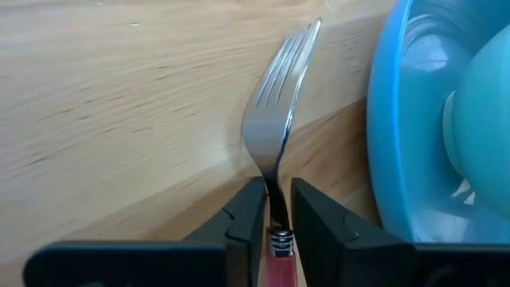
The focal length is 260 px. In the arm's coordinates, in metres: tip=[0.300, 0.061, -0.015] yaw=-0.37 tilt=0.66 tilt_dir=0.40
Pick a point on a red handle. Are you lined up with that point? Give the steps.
Red handle: pixel (279, 236)
Spot straight below the gripper: (280, 191)
Offset right in the picture ≈ -0.004 m
Offset up in the picture ≈ -0.018 m
Picture right, in the arm's axes = (cos(yaw), sin(yaw)) = (cos(-0.37), sin(-0.37)) = (0.932, -0.362)
Picture up, in the arm's axes = (-sin(yaw), cos(yaw)) = (0.362, 0.932)
Move = offset right * picture right + offset up * picture up = -0.004 * (0.932, -0.362) + (-0.018) * (0.362, 0.932) = (-0.010, -0.015) m
Goal = tip + move = (0.300, 0.061) + (-0.010, -0.015) = (0.290, 0.046) m
Length of the move = sqrt((-0.010)^2 + (-0.015)^2) = 0.018 m
Lined up (within 0.02 m)? 0.018 < 0.02, so yes
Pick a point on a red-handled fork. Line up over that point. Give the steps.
Red-handled fork: pixel (279, 119)
Spot straight below the gripper: (280, 191)
Offset right in the picture ≈ -0.002 m
Offset up in the picture ≈ 0.030 m
Picture right, in the arm's axes = (cos(yaw), sin(yaw)) = (cos(-0.37), sin(-0.37)) = (0.932, -0.362)
Picture up, in the arm's axes = (-sin(yaw), cos(yaw)) = (0.362, 0.932)
Move = offset right * picture right + offset up * picture up = -0.002 * (0.932, -0.362) + 0.030 * (0.362, 0.932) = (0.009, 0.029) m
Goal = tip + move = (0.300, 0.061) + (0.009, 0.029) = (0.309, 0.090) m
Length of the move = sqrt(0.009^2 + 0.029^2) = 0.030 m
Lined up before the move (within 0.02 m)? 0.030 >= 0.02, so no
